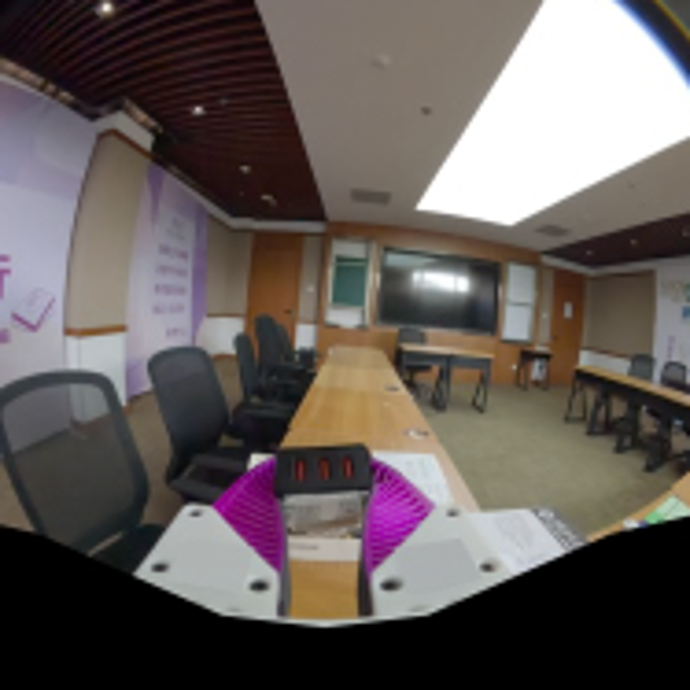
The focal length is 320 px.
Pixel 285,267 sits 5652 millimeters from the camera.
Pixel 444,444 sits 2826 millimeters from the camera.
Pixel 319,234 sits 5579 millimeters from the camera.
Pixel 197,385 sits 1263 millimeters from the camera.
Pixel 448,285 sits 5532 millimeters from the camera.
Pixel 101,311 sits 2016 millimeters from the camera.
